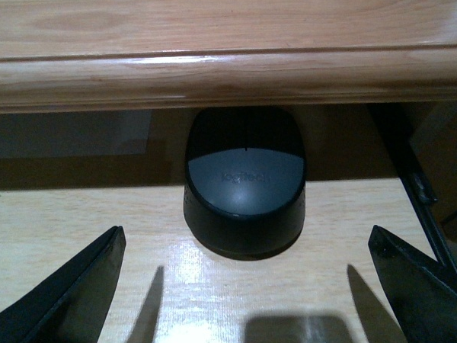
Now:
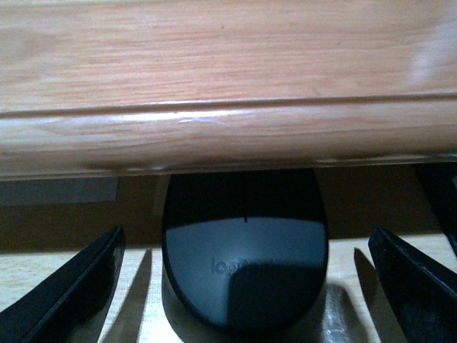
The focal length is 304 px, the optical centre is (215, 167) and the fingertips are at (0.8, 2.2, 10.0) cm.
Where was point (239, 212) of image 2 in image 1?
[241, 144]
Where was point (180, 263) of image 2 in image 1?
[199, 177]
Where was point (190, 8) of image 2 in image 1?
[210, 0]
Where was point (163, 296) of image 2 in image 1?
[184, 210]
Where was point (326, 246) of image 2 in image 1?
[304, 171]
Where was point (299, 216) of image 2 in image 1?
[285, 150]
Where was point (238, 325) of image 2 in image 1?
[240, 212]
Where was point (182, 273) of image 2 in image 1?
[200, 183]
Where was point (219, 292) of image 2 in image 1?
[227, 192]
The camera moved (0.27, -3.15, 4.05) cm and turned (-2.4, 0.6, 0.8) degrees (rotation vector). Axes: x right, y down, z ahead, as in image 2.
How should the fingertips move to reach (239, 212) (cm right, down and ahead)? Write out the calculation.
Same point in image 1: (241, 144)
Lens distortion: small
With the camera's turn undone = (241, 144) rotated by (2.4, -0.6, -0.8) degrees = (237, 131)
Shift in y = 131 - 212 = -81 px
Pixels from centre = 131 - 167 = -36 px
Depth = (focal length · move down - pixels from centre · move ahead) / shift = (304 · (-3.15) - (-36) · 4.05) / (-81) = (-957.6 - (-145.8)) / (-81) = -811.8 / (-81) = 10.0 cm
Right of the camera = (x - centre x) · depth / focal length = (239 - 215) · 10.0 / 304 = 0.8 cm
Down from the camera = (y - centre y) · depth / focal length = (212 - 167) · 10.0 / 304 = 1.5 cm
Offset = (right, down, depth) - fingertips = (0.8, 1.5, 10.0) - (0.8, 2.2, 10.0) = (0.0, -0.7, 0.0) cm
Between the fingers? yes
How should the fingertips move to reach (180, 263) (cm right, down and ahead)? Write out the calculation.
Same point in image 1: (199, 177)
Lens distortion: small
With the camera's turn undone = (199, 177) rotated by (2.4, -0.6, -0.8) degrees = (196, 165)
Shift in y = 165 - 263 = -98 px
Pixels from centre = 165 - 167 = -2 px
Depth = (focal length · move down - pixels from centre · move ahead) / shift = (304 · (-3.15) - (-2) · 4.05) / (-98) = (-957.6 - (-8.1)) / (-98) = -949.5 / (-98) = 9.7 cm
Right of the camera = (x - centre x) · depth / focal length = (180 - 215) · 9.7 / 304 = -1.1 cm
Down from the camera = (y - centre y) · depth / focal length = (263 - 167) · 9.7 / 304 = 3.1 cm
Offset = (right, down, depth) - fingertips = (-1.1, 3.1, 9.7) - (0.8, 2.2, 10.0) = (-1.9, 0.9, -0.3) cm
Between the fingers? yes
